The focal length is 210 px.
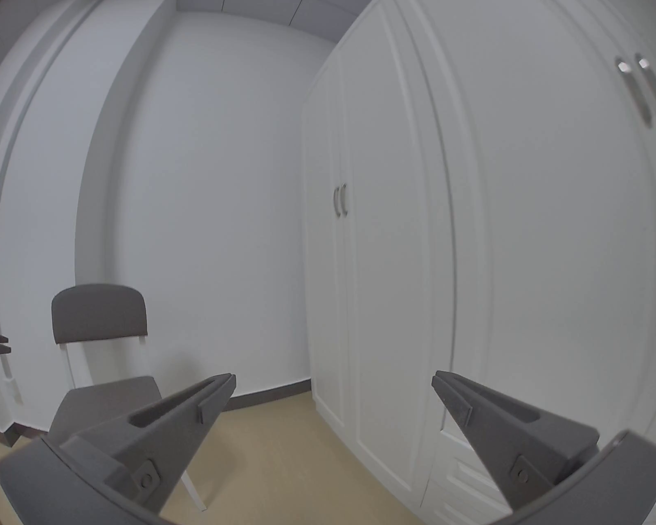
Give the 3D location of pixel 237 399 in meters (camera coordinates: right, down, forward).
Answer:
(-0.534, 0.792, 1.036)

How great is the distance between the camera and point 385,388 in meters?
0.54

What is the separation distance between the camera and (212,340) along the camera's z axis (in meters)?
1.02

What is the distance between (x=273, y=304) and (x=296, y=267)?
0.26m

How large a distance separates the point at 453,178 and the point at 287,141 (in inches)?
47.29

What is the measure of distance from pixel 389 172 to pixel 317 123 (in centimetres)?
57.6

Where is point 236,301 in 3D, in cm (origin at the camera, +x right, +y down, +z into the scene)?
(-49.9, 21.1, 109.3)

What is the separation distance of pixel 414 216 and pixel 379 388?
19.57 inches

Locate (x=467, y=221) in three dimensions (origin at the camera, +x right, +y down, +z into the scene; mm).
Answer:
(252, -76, 340)

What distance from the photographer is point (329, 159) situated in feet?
2.60

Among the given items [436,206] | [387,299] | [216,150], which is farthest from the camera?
[216,150]

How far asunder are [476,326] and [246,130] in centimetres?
144.6

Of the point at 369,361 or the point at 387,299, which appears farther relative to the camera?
the point at 369,361

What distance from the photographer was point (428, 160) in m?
0.40

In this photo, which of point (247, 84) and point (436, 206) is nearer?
point (436, 206)

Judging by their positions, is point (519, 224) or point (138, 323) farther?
point (138, 323)

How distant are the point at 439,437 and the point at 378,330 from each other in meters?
0.32

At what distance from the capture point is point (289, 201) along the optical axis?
1.26 m

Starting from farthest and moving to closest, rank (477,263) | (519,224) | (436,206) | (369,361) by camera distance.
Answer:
(369,361), (436,206), (477,263), (519,224)

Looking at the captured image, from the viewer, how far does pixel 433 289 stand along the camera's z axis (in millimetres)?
413

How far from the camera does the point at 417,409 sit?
432 mm

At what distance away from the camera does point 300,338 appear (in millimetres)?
1256

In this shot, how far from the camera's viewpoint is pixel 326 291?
2.810 feet
